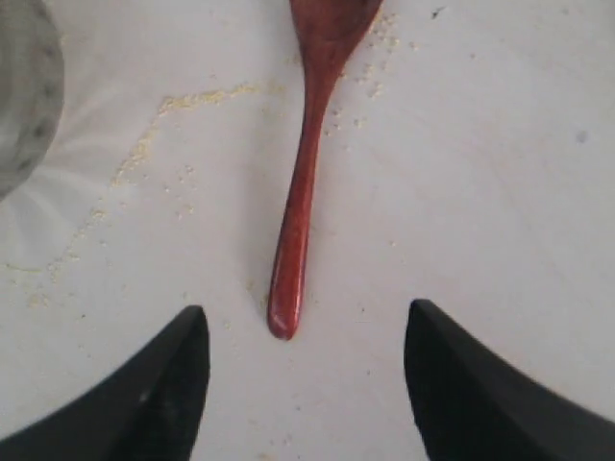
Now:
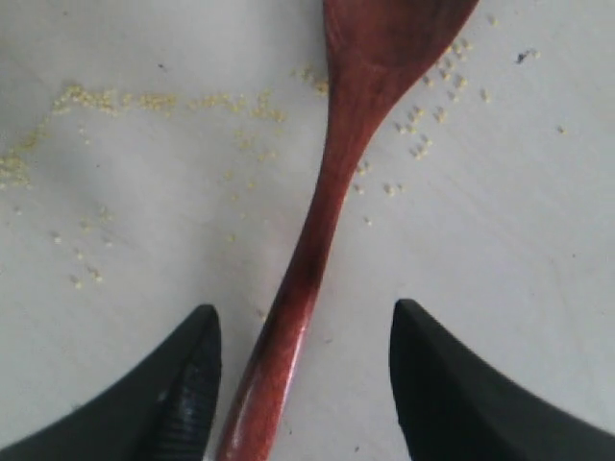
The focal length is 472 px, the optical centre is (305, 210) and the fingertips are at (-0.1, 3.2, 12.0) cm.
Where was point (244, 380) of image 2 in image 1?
[275, 258]
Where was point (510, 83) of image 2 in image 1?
[430, 33]
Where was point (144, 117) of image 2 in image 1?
[207, 108]
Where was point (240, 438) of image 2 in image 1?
[279, 299]
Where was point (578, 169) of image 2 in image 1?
[492, 80]
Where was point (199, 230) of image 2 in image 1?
[244, 173]
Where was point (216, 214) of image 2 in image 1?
[252, 161]
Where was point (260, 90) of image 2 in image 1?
[269, 76]
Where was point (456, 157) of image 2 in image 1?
[400, 91]
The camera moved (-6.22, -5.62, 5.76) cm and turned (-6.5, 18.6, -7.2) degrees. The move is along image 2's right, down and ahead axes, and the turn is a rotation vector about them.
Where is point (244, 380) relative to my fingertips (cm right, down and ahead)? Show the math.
Match in image 1: (275, 258)
Lens distortion: small
Without the rotation = (275, 258) rotated by (6.5, -18.6, 7.2) degrees = (110, 191)
Parallax in y = 191 - 380 = -189 px
Pixels from centre = 191 - 210 = -19 px
Depth = (focal length × move down - pixels from centre × move ahead) / parallax = (472 × (-5.62) - (-19) × 5.76) / (-189) = (-2652.64 - (-109.44)) / (-189) = -2543.2 / (-189) = 13.5 cm
Right of the camera = (x - centre x) × depth / focal length = (244 - 305) × 13.5 / 472 = -1.7 cm
Down from the camera = (y - centre y) × depth / focal length = (380 - 210) × 13.5 / 472 = 4.9 cm
From the fingertips = (right, down, depth) - fingertips = (-1.7, 4.9, 13.5) - (-0.1, 3.2, 12.0) = (-1.6, 1.7, 1.5) cm
Between the fingers? no
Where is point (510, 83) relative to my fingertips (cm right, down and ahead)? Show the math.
Match in image 1: (430, 33)
Lens distortion: small
Without the rotation = (430, 33) rotated by (6.5, -18.6, 7.2) degrees = (301, -15)
Parallax in x = 301 - 510 = -209 px
Pixels from centre = 301 - 305 = -4 px
Depth = (focal length × move right - pixels from centre × move ahead) / parallax = (472 × (-6.22) - (-4) × 5.76) / (-209) = (-2935.84 - (-23.04)) / (-209) = -2912.8 / (-209) = 13.9 cm
Right of the camera = (x - centre x) × depth / focal length = (510 - 305) × 13.9 / 472 = 6.0 cm
Down from the camera = (y - centre y) × depth / focal length = (83 - 210) × 13.9 / 472 = -3.7 cm
From the fingertips = (right, down, depth) - fingertips = (6.0, -3.7, 13.9) - (-0.1, 3.2, 12.0) = (6.1, -6.9, 1.9) cm
Between the fingers? no
